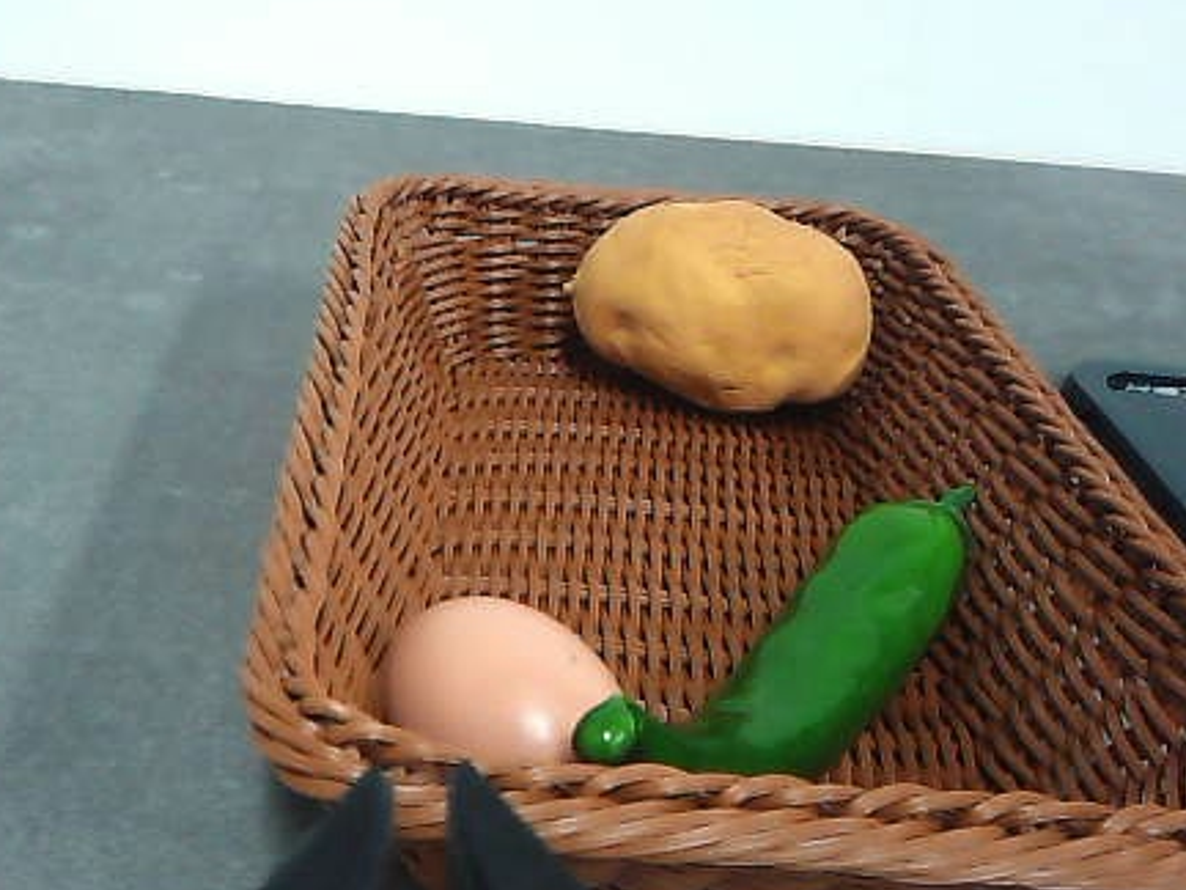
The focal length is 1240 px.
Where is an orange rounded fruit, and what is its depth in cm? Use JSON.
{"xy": [720, 306], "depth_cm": 37.5}
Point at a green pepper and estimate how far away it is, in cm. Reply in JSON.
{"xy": [816, 652], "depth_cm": 27.3}
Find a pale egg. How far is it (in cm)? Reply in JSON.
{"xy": [492, 682], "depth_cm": 24.4}
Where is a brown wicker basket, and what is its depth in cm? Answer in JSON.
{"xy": [344, 476], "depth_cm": 27.5}
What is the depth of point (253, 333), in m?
0.464
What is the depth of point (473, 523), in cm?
35.3
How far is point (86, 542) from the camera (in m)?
0.347
